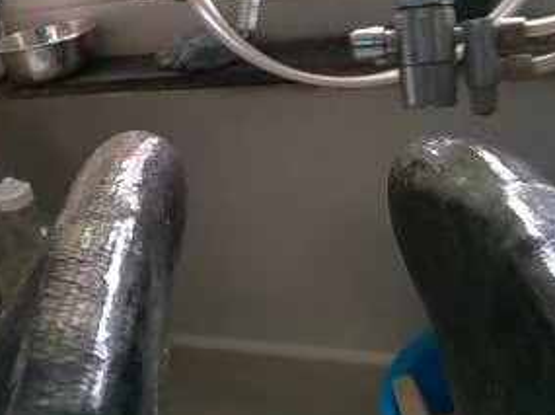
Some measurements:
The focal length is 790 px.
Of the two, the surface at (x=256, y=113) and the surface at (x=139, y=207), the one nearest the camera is the surface at (x=139, y=207).
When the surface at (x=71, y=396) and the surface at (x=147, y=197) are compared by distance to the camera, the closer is the surface at (x=71, y=396).
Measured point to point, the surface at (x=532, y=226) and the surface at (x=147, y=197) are 3.8 cm apart.
